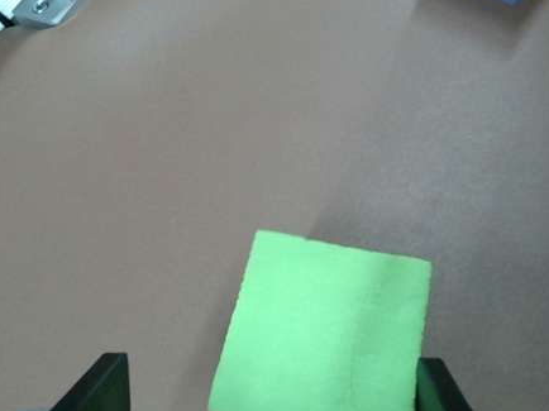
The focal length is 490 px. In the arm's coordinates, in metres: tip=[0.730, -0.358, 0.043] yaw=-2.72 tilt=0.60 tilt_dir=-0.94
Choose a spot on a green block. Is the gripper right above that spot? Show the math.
Green block: at (325, 350)
Going straight down, the gripper lands at: (272, 383)
Error right in the image ~ 0.020 m
Error up in the image ~ 0.006 m
Image right, in the arm's axes = (cos(yaw), sin(yaw)) = (cos(-2.72), sin(-2.72)) = (-0.912, -0.409)
Image up, in the arm's axes = (-sin(yaw), cos(yaw)) = (0.409, -0.912)
Move = error right * image right + error up * image up = 0.020 * (-0.912, -0.409) + 0.006 * (0.409, -0.912) = (-0.016, -0.014) m
Target = tip + move = (0.730, -0.358) + (-0.016, -0.014) = (0.714, -0.372) m
Distance to move = sqrt((-0.016)**2 + (-0.014)**2) = 0.021 m
Lined up (within 0.02 m)? 0.021 >= 0.02, so no
